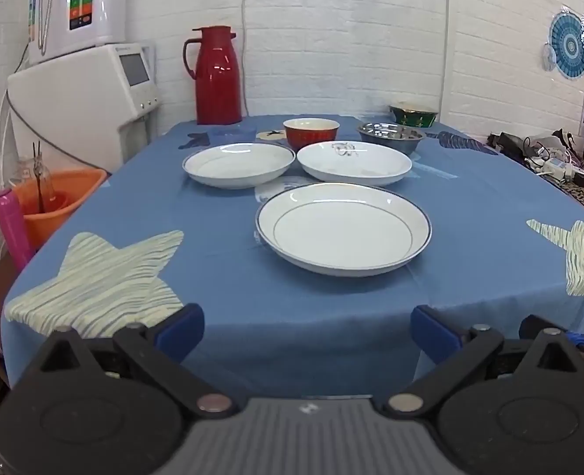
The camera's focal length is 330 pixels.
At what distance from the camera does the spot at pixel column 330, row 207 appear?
Around 14.9 in.

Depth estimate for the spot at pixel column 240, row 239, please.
Around 13.5 in.

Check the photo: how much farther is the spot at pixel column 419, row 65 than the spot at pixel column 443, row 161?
Around 12.9 in.

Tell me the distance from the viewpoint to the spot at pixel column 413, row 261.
Around 12.0 in.

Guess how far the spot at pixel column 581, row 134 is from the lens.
Around 40.9 in.

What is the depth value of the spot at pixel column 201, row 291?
Around 10.7 in.

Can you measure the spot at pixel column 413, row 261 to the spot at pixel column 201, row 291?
Around 7.9 in.

